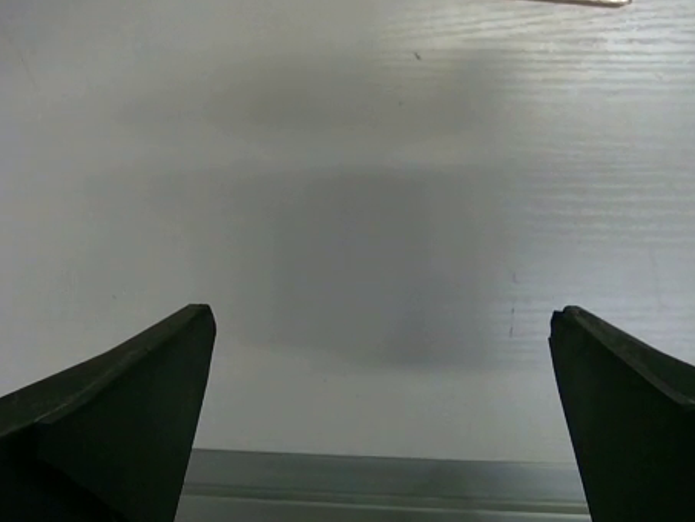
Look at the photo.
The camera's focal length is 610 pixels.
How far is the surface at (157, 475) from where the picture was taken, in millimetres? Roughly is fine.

117 mm.

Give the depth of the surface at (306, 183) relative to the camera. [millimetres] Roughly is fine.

268 mm.

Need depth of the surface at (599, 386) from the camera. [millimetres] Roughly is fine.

114 mm.

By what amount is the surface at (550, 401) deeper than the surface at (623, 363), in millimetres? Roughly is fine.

174 mm.

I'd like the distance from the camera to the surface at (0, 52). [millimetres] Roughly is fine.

278 mm.

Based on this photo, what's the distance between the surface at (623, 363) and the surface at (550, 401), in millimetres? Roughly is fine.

186 mm.

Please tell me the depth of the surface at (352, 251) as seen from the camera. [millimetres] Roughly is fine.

273 mm.

